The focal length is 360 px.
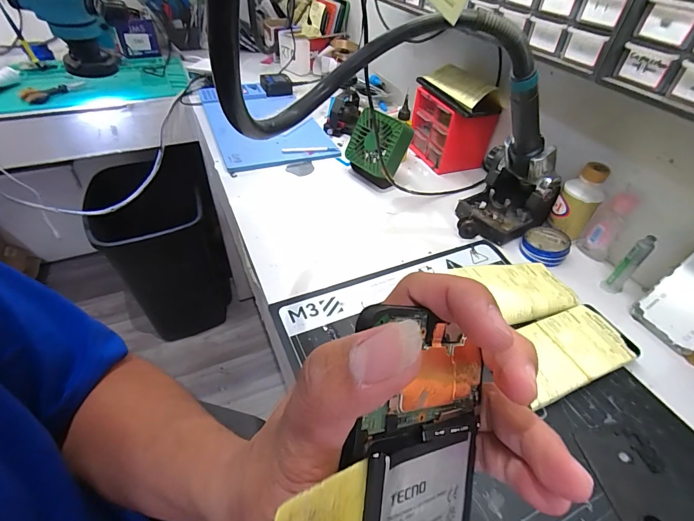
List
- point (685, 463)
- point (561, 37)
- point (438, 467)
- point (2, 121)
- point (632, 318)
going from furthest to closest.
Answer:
point (2, 121) > point (632, 318) > point (561, 37) > point (685, 463) > point (438, 467)

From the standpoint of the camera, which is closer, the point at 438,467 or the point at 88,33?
the point at 438,467

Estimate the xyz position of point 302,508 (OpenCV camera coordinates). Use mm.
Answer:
(-12, 64, 93)

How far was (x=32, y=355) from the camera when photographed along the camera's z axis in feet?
0.748

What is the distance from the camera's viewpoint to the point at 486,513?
29.5 centimetres

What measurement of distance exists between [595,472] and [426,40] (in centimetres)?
75.2

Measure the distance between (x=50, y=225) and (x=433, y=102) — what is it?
3.020 ft

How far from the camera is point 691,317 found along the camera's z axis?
404 millimetres

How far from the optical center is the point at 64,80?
851 mm

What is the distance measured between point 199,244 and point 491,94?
982 millimetres

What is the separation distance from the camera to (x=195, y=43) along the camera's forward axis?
108.9 cm

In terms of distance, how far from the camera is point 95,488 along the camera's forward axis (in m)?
0.247

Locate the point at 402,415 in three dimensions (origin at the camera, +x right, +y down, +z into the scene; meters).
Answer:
(0.020, 0.057, 0.132)

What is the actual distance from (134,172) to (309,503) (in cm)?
123.9

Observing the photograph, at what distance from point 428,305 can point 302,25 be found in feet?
3.556

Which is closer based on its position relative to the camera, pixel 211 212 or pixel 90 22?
pixel 90 22

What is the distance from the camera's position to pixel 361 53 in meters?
0.367

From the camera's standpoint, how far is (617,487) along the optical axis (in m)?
0.312

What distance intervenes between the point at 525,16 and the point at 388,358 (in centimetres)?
49.1

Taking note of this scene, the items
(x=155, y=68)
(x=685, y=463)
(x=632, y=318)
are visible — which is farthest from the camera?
(x=155, y=68)

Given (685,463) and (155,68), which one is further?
(155,68)

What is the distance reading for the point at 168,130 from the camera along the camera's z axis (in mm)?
881

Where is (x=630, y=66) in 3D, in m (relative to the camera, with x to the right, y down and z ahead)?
(0.269, -0.185, 0.344)
